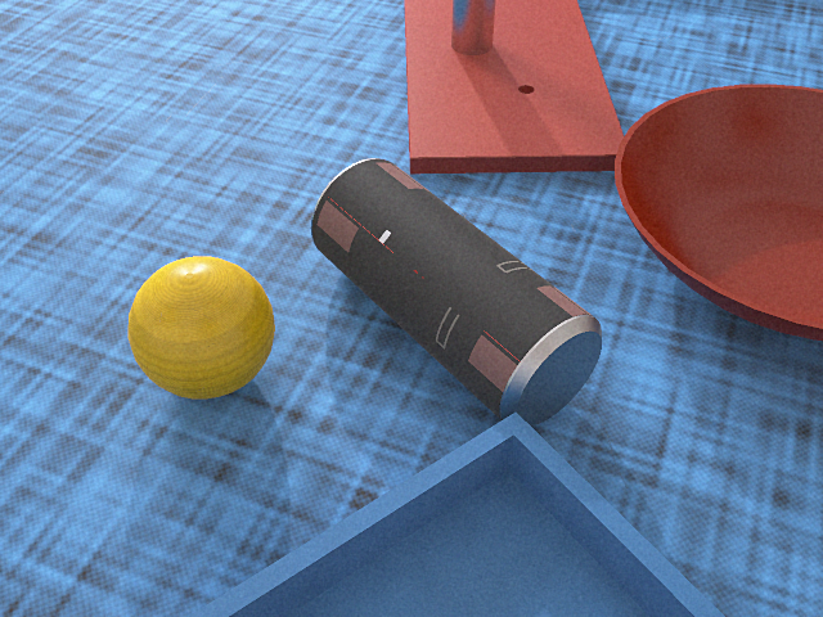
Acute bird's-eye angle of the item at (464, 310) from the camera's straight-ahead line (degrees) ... 38°
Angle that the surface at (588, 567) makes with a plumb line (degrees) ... 90°
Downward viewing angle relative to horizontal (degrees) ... 46°
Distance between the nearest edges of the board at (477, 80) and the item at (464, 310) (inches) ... 2 in
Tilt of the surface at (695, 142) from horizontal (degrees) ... 46°
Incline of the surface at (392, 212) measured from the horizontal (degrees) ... 17°
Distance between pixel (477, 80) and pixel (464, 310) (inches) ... 9 in
